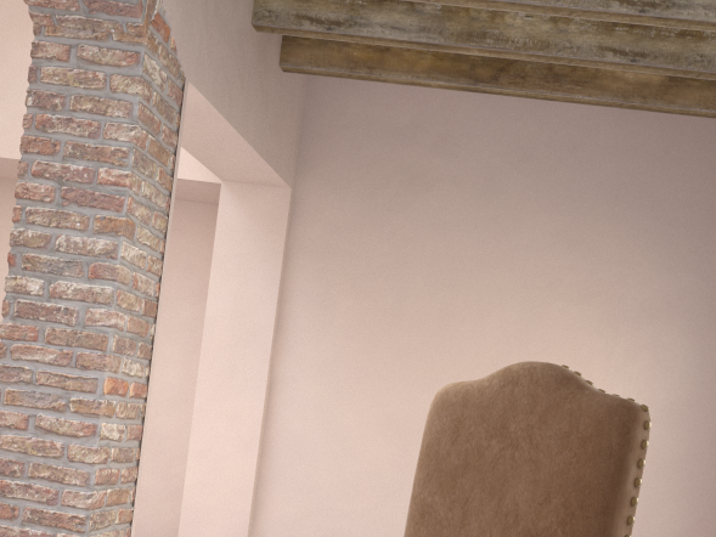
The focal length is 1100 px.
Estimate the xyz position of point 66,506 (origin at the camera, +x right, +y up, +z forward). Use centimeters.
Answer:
(-100, -81, 376)

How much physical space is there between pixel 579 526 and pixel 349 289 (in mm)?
4327

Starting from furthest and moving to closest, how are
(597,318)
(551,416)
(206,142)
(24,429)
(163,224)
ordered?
1. (597,318)
2. (206,142)
3. (163,224)
4. (24,429)
5. (551,416)

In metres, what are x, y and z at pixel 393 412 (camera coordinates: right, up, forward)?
(0.19, -0.77, 5.95)

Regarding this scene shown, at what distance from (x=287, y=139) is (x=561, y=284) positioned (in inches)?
63.5

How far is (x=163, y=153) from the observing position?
4.18m

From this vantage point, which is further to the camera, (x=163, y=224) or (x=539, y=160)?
(x=539, y=160)

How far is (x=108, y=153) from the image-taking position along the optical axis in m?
3.91

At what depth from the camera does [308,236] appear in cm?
617

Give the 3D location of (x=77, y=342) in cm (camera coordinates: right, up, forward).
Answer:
(-95, -26, 383)

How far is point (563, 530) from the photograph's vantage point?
181 centimetres

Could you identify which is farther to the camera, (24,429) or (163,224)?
(163,224)

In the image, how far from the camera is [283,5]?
201 inches

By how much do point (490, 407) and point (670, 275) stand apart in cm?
407

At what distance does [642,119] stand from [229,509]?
3024 millimetres

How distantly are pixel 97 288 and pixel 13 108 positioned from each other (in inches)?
119

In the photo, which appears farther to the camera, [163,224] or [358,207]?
[358,207]

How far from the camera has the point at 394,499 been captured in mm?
5882

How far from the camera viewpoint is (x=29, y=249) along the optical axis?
3.91 metres

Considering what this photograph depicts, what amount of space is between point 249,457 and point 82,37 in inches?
105

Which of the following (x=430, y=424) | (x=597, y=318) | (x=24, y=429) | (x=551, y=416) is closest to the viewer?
(x=551, y=416)

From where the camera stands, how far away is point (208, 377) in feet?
19.9

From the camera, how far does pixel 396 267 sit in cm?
607
